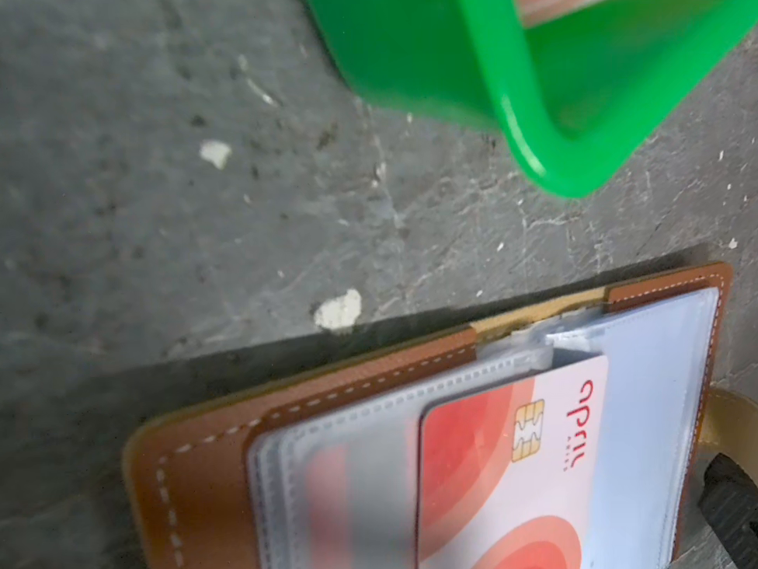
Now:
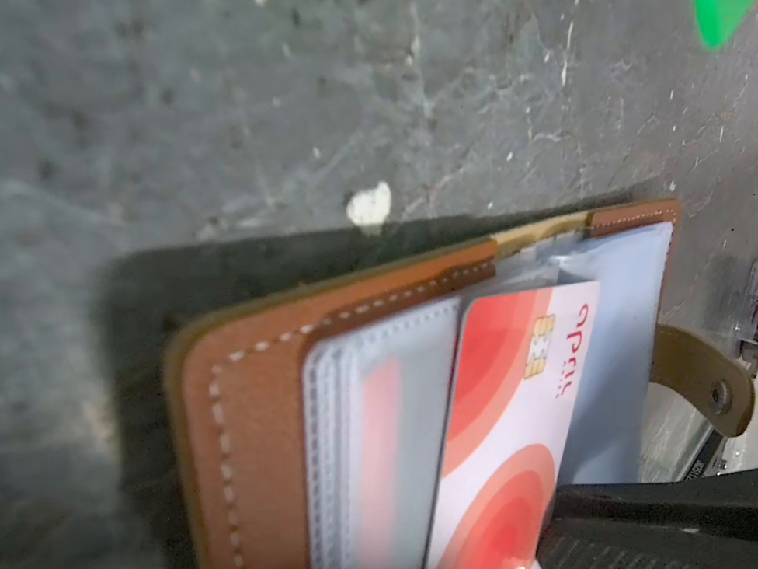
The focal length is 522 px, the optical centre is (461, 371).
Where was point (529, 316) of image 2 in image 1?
[509, 401]
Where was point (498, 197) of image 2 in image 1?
[489, 284]
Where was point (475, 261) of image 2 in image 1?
[449, 349]
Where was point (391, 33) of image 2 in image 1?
[354, 166]
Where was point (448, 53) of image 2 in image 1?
[418, 170]
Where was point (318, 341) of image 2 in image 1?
[262, 433]
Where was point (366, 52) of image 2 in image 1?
[328, 185]
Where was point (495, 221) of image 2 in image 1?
[484, 307]
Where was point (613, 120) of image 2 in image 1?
[637, 192]
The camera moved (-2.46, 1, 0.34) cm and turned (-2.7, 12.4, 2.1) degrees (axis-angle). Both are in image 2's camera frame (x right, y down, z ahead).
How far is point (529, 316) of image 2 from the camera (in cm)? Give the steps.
Match in image 1: (509, 401)
Lens distortion: small
Without the rotation = (509, 401) rotated by (2.7, -12.4, -2.1) degrees = (396, 377)
Parallax in x = 396 - 529 = -133 px
Pixels from centre = 396 - 461 = -65 px
Depth = (focal length · move right - pixels from centre · move ahead) / parallax = (522 · (-2.46) - (-65) · 0.34) / (-133) = (-1284.12 - (-22.1)) / (-133) = -1262.02 / (-133) = 9.5 cm
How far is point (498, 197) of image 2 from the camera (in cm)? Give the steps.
Match in image 1: (489, 284)
Lens distortion: small, but non-square pixels can throw off triangulation
Depth by eye ≈ 9.8 cm
